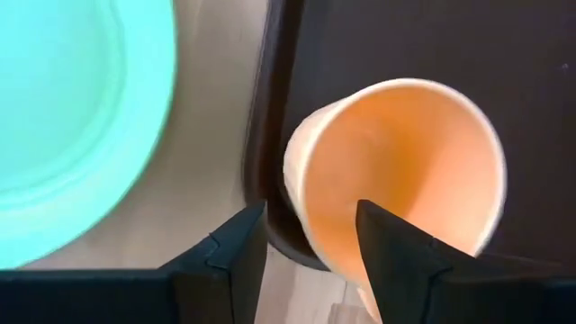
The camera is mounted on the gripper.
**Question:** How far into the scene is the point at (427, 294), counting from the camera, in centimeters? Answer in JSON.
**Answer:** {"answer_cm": 6}

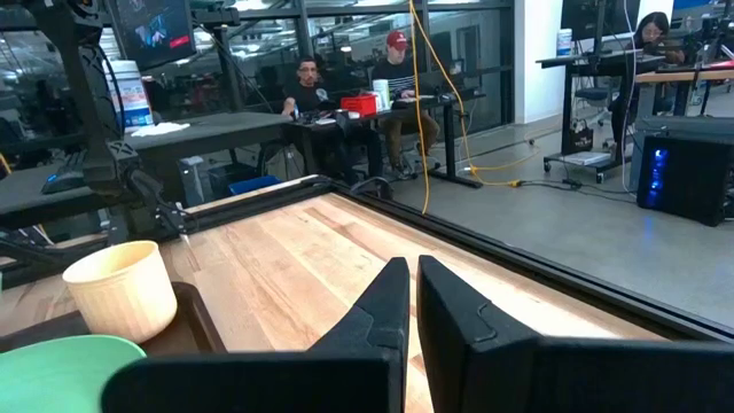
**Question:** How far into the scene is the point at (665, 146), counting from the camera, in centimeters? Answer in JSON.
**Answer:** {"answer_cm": 232}

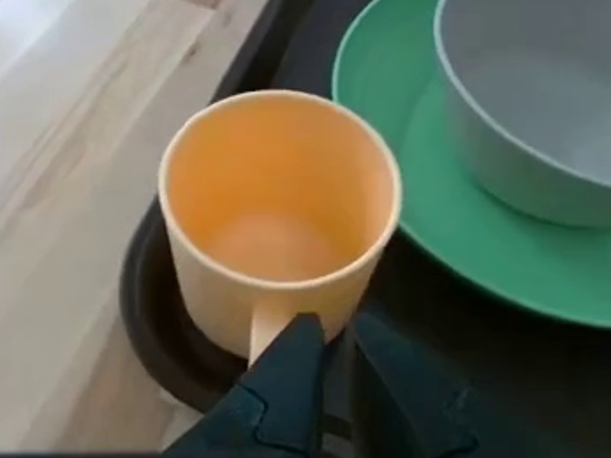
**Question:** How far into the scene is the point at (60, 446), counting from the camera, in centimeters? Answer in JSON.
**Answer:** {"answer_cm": 23}

